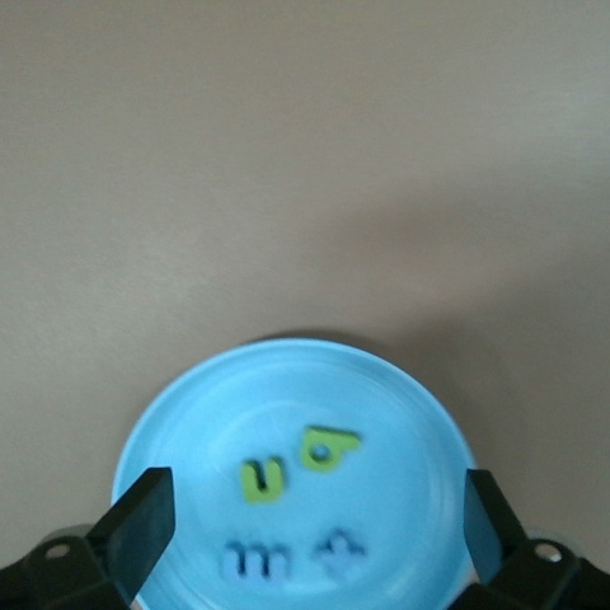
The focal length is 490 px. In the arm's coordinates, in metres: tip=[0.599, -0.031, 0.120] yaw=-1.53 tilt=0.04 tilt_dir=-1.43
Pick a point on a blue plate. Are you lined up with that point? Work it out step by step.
Blue plate: pixel (296, 381)
Going straight down, the gripper lands at: (324, 401)
Gap right in the image ≈ -0.015 m
Gap up in the image ≈ 0.013 m
Image right, in the arm's axes = (cos(yaw), sin(yaw)) = (cos(-1.53), sin(-1.53)) = (0.041, -0.999)
Image up, in the arm's axes = (-sin(yaw), cos(yaw)) = (0.999, 0.041)
Move = gap right × image right + gap up × image up = -0.015 × (0.041, -0.999) + 0.013 × (0.999, 0.041) = (0.012, 0.016) m
New position = tip + move = (0.599, -0.031) + (0.012, 0.016) = (0.611, -0.015) m
Length of the move = √(0.012² + 0.016²) = 0.02000 m
Lined up (within 0.02 m)? 0.02000 ≥ 0.02, so no
